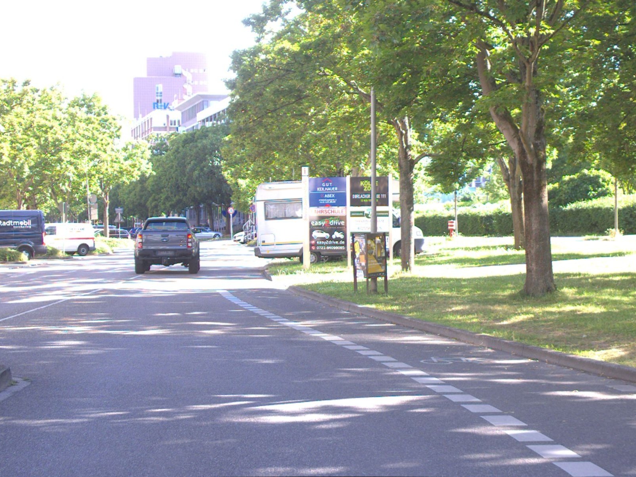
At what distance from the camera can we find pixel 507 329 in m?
18.9

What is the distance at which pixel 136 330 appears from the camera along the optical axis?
1972cm

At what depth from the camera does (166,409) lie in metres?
11.2

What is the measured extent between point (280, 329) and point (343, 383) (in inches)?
280

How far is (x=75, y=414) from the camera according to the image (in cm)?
1090

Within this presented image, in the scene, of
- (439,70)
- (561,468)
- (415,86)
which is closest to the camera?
(561,468)

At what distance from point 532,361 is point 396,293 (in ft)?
39.4

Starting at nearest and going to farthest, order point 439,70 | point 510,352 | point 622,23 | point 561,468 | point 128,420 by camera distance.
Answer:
point 561,468
point 128,420
point 510,352
point 439,70
point 622,23

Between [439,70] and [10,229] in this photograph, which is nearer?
[439,70]

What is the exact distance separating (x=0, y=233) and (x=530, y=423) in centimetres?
5558

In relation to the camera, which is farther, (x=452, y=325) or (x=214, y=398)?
(x=452, y=325)

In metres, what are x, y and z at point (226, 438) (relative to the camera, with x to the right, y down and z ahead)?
(-0.65, 1.41, 9.64)

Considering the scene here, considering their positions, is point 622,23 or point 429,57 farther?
point 622,23

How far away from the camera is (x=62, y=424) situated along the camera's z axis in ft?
34.2

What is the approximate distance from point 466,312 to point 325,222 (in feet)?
64.4

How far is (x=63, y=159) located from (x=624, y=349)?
58226 millimetres

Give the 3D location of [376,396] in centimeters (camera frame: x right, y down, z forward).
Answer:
(52, 140, 1216)

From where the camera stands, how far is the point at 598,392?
1271 cm

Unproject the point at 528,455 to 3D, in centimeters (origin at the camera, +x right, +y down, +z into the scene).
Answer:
(141, 144, 908)

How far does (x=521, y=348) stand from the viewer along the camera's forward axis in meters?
16.3

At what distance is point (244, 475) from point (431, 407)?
3480mm

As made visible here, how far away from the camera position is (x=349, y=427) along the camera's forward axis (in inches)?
404

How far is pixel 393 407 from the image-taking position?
11419 millimetres
